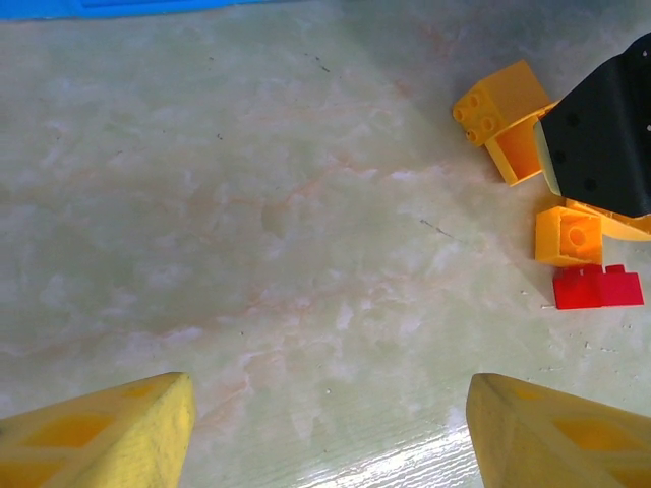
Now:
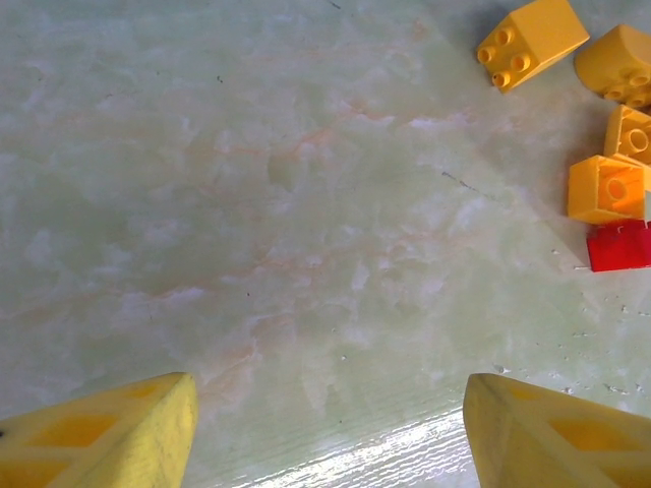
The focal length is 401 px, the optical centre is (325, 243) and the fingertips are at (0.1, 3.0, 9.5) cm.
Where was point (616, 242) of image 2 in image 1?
[579, 283]
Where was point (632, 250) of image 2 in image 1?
[592, 291]
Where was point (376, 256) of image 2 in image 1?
[360, 298]
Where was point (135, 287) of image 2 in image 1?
[139, 327]
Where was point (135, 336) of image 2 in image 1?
[138, 371]
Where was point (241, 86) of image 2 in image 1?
[238, 143]
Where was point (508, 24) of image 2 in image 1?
[478, 91]
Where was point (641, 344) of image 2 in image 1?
[603, 377]
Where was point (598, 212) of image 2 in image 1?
[560, 258]
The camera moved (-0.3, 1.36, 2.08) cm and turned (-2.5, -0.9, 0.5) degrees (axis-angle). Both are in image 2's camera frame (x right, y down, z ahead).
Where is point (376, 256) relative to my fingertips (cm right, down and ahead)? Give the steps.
In image 1: (360, 298)
Lens distortion: small
Without the rotation = (360, 298) rotated by (2.5, 0.9, -0.5) degrees = (367, 280)
Shift in y = 280 - 256 = 24 px
Pixels from centre = 280 - 243 = 37 px
Depth = (focal length * move down - pixels from centre * move ahead) / shift = (401 * 1.36 - 37 * 2.08) / 24 = (545.36 - 76.96) / 24 = 468.4 / 24 = 19.5 cm
Right of the camera = (x - centre x) * depth / focal length = (376 - 325) * 19.5 / 401 = 2.5 cm
Down from the camera = (y - centre y) * depth / focal length = (256 - 243) * 19.5 / 401 = 0.6 cm
From the fingertips = (right, down, depth) - fingertips = (2.5, 0.6, 19.5) - (0.1, 3.0, 9.5) = (2.4, -2.4, 10.0) cm
Would the fingertips close on that exact spot? no
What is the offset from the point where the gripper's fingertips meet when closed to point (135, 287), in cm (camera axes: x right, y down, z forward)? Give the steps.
In image 1: (139, 327)
Lens distortion: small
Without the rotation = (139, 327) rotated by (2.5, 0.9, -0.5) degrees = (149, 310)
Shift in y = 310 - 287 = 23 px
Pixels from centre = 310 - 243 = 67 px
Depth = (focal length * move down - pixels from centre * move ahead) / shift = (401 * 1.36 - 67 * 2.08) / 23 = (545.36 - 139.36) / 23 = 406 / 23 = 17.7 cm
Right of the camera = (x - centre x) * depth / focal length = (135 - 325) * 17.7 / 401 = -8.4 cm
Down from the camera = (y - centre y) * depth / focal length = (287 - 243) * 17.7 / 401 = 1.9 cm
From the fingertips = (right, down, depth) - fingertips = (-8.4, 1.9, 17.7) - (0.1, 3.0, 9.5) = (-8.5, -1.1, 8.2) cm
Would the fingertips close on that exact spot? no
